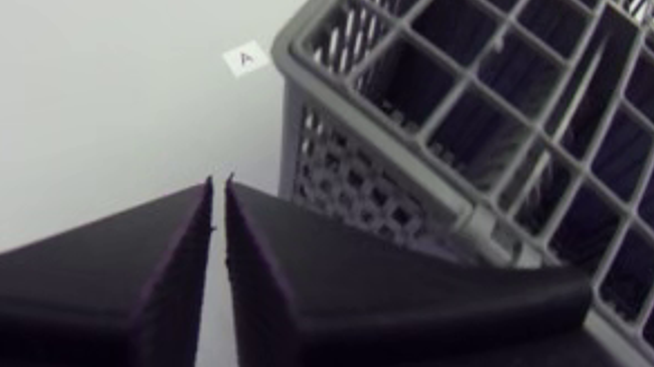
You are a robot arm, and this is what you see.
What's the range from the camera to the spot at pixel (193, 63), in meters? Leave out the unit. 0.227
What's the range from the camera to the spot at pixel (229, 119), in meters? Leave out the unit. 0.220
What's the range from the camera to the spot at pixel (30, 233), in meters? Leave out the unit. 0.189
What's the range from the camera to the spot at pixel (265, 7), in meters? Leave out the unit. 0.243
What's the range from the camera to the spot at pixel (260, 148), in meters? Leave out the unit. 0.217
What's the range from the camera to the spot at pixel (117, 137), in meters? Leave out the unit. 0.209
